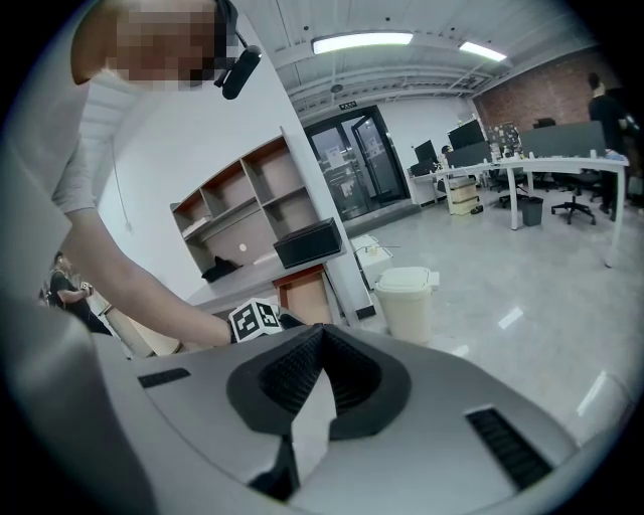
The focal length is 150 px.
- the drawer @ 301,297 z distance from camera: 2 feet
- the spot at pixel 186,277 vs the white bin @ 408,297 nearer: the white bin @ 408,297
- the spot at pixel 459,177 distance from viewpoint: 6 feet
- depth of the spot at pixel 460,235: 5 feet
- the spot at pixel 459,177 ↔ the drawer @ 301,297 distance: 10 feet
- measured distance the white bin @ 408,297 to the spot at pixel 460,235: 6 feet
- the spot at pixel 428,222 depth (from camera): 8 feet
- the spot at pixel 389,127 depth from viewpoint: 9 feet
